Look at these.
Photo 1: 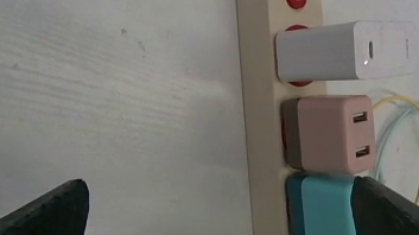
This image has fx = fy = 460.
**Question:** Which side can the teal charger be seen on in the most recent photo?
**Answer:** Right

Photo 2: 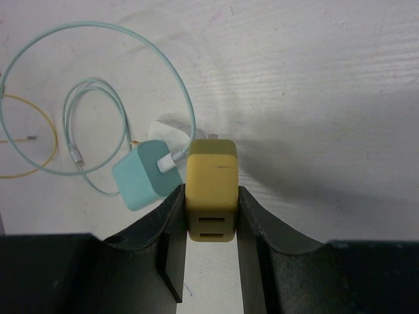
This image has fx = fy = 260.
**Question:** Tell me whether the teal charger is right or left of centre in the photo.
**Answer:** Left

